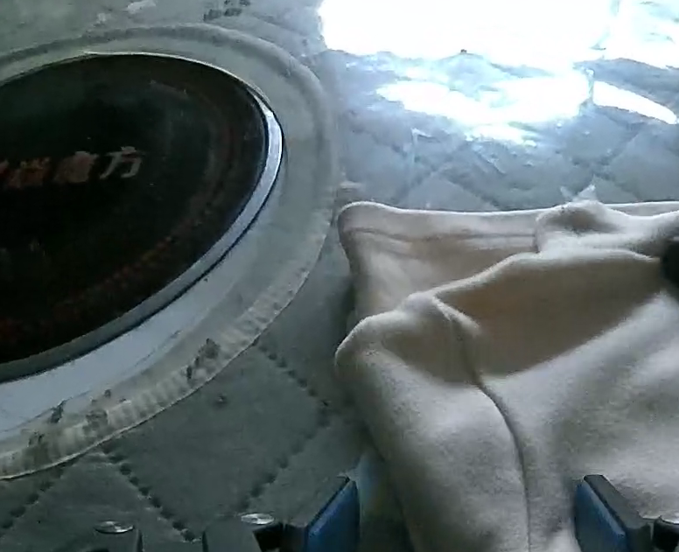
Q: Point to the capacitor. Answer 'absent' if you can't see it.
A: absent
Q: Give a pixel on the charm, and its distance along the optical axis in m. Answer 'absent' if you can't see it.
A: absent
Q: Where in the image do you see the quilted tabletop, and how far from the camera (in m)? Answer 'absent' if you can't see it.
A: (508, 113), 0.308 metres
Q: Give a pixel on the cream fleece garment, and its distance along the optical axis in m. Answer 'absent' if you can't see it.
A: (639, 383), 0.163 metres
